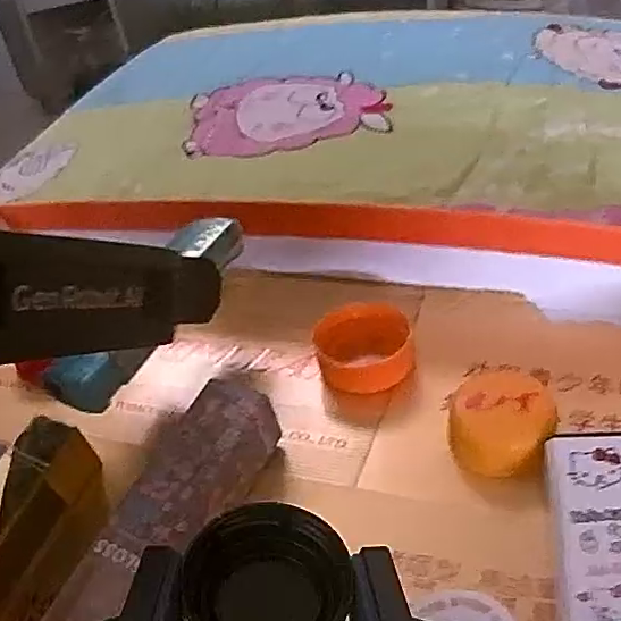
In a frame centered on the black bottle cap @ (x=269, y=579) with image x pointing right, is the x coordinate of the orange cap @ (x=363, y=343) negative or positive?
positive
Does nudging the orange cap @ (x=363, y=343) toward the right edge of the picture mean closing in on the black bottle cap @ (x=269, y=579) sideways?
no
